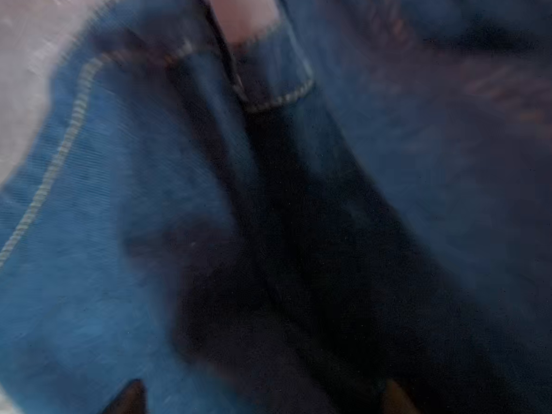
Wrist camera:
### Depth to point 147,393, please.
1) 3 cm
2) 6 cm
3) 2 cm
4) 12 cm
4

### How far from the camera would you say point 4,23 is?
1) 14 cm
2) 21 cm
2

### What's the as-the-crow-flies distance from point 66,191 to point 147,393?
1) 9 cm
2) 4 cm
1

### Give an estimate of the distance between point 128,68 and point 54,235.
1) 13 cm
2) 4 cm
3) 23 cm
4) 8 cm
4

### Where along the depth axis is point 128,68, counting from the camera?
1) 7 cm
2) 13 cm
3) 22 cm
2

